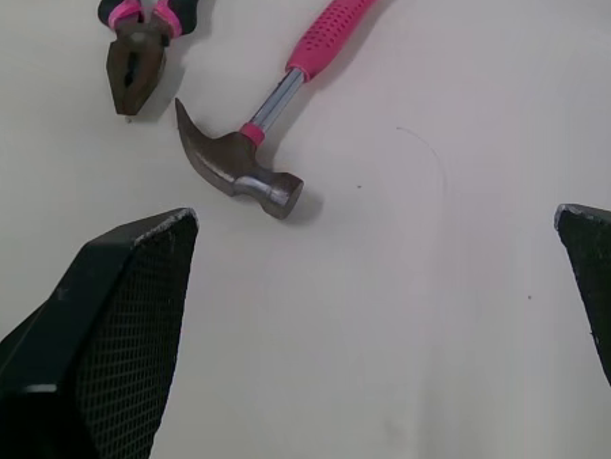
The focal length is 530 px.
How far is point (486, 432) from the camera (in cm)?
20.1
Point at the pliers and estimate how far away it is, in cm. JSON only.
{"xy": [136, 54], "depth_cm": 25.8}
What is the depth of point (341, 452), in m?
0.190
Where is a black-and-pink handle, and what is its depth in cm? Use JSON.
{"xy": [323, 41], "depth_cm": 28.0}
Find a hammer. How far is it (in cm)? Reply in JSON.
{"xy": [224, 160], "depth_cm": 23.5}
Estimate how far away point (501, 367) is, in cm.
21.5
